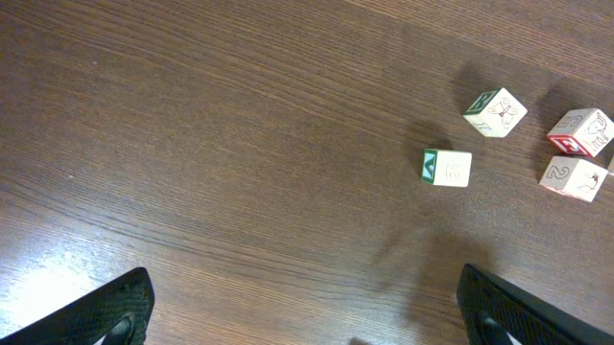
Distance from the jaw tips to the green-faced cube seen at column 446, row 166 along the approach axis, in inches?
6.8 inches
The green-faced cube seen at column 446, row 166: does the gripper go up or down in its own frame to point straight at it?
Down
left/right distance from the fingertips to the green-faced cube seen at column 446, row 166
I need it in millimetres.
Right: 120 millimetres
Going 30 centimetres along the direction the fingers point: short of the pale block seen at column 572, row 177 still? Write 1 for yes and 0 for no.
0
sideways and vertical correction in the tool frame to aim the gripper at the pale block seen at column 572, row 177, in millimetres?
Right: 234 millimetres; down: 50 millimetres
